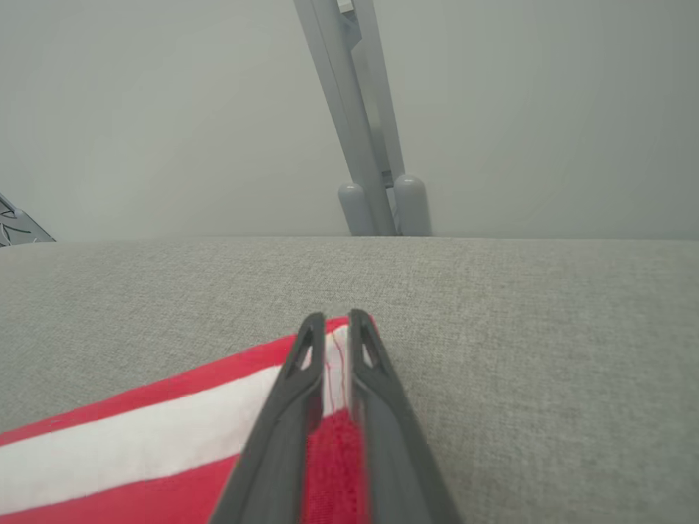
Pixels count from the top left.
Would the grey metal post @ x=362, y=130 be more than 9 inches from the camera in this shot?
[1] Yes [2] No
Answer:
1
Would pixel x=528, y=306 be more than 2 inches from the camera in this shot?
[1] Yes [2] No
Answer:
1
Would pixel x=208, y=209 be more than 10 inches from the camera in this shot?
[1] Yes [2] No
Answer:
1
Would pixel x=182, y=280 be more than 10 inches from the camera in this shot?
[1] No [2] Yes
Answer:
1
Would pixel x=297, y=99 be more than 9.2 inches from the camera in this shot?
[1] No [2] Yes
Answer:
2
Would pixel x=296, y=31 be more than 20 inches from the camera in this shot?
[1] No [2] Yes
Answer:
1
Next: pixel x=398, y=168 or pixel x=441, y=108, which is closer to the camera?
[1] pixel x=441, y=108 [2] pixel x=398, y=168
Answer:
1
